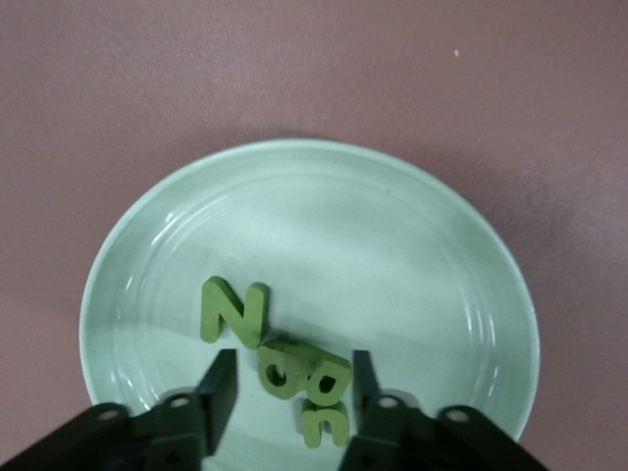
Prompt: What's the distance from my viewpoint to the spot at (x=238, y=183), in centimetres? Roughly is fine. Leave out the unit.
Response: 16

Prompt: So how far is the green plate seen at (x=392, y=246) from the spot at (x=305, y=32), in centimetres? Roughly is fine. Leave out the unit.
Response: 10

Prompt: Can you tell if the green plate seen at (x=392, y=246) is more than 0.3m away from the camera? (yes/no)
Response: no

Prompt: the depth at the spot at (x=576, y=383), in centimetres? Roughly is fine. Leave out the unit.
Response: 19

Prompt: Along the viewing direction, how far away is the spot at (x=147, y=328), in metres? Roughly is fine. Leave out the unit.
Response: 0.18

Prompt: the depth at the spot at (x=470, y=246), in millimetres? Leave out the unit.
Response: 156

